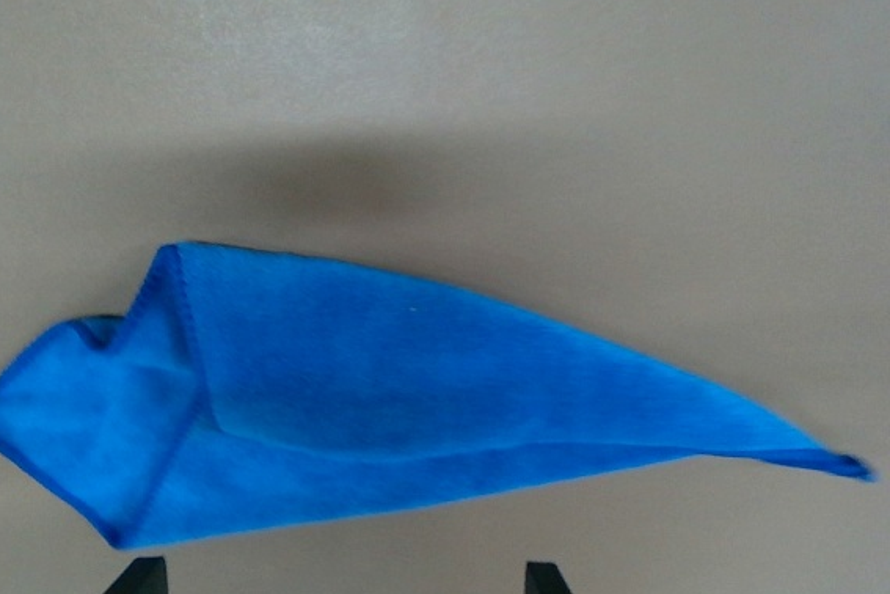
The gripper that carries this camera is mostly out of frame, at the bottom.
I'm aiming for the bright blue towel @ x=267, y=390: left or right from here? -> left
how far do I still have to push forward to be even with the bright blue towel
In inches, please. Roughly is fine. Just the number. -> 4
